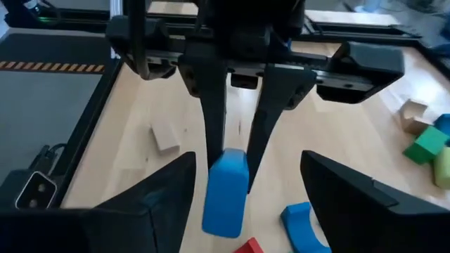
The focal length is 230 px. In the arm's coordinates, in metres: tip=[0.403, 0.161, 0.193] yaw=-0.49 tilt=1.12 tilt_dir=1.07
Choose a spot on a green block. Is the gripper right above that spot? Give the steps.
Green block: at (424, 150)
Where the gripper would land: below the image
Gap right in the image ≈ 0.294 m
Gap up in the image ≈ 0.146 m
Image right, in the arm's axes = (cos(yaw), sin(yaw)) = (cos(-0.49), sin(-0.49)) = (0.882, -0.471)
Image up, in the arm's axes = (-sin(yaw), cos(yaw)) = (0.471, 0.882)
Move = gap right × image right + gap up × image up = 0.294 × (0.882, -0.471) + 0.146 × (0.471, 0.882) = (0.328, -0.010) m
Goal = tip + move = (0.403, 0.161) + (0.328, -0.010) = (0.731, 0.151) m
Length of the move = √(0.328² + (-0.010)²) = 0.328 m
Lined up (within 0.02 m)? 0.328 ≥ 0.02, so no
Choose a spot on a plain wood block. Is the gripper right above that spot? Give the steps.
Plain wood block: at (167, 143)
Where the gripper would land: below the image
Gap right in the image ≈ -0.088 m
Gap up in the image ≈ 0.147 m
Image right, in the arm's axes = (cos(yaw), sin(yaw)) = (cos(-0.49), sin(-0.49)) = (0.882, -0.471)
Image up, in the arm's axes = (-sin(yaw), cos(yaw)) = (0.471, 0.882)
Move = gap right × image right + gap up × image up = -0.088 × (0.882, -0.471) + 0.147 × (0.471, 0.882) = (-0.008, 0.171) m
Goal = tip + move = (0.403, 0.161) + (-0.008, 0.171) = (0.395, 0.332) m
Length of the move = √((-0.008)² + 0.171²) = 0.171 m
Lined up (within 0.02 m)? 0.171 ≥ 0.02, so no
